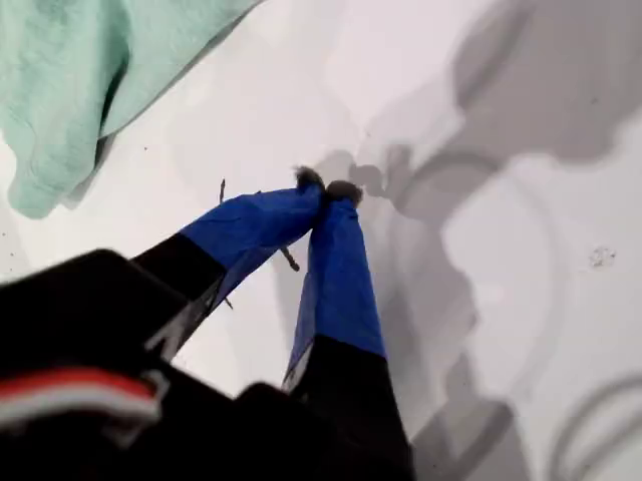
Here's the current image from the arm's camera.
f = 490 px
Q: Give the 3D distance separating the point at (623, 28) and the point at (489, 180). Measure in inches.
A: 2.2 inches.
Q: Does the point at (623, 28) or the point at (242, 162) sit farther from the camera?
A: The point at (242, 162).
Q: camera to the point at (483, 238) distance pls
Measure in inches.
A: 6.6 inches.
